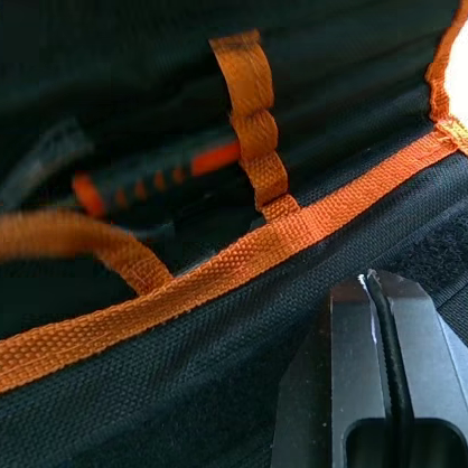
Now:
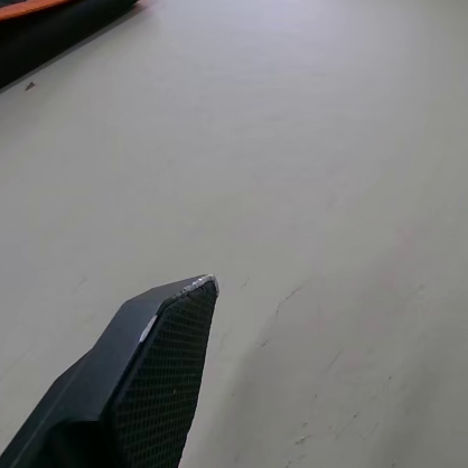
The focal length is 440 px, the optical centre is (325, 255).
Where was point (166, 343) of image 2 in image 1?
on the gripper
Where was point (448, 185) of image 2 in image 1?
out of view
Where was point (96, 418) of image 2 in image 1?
on the gripper
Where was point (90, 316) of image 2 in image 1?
out of view
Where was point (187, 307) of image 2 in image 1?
on the gripper
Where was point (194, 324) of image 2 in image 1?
on the gripper
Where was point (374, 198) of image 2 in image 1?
out of view
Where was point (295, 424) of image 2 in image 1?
out of view
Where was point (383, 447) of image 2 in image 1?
out of view
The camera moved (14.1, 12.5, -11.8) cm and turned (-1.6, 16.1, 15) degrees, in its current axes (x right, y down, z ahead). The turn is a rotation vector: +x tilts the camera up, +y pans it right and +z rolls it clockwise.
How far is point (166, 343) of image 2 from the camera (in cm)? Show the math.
Same point in image 1: it moves with the camera, so can't triangulate
Estimated depth ≈ 7.1 cm
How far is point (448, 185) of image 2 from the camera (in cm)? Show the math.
Same point in image 1: out of view, so can't triangulate
Estimated depth ≈ 15.8 cm
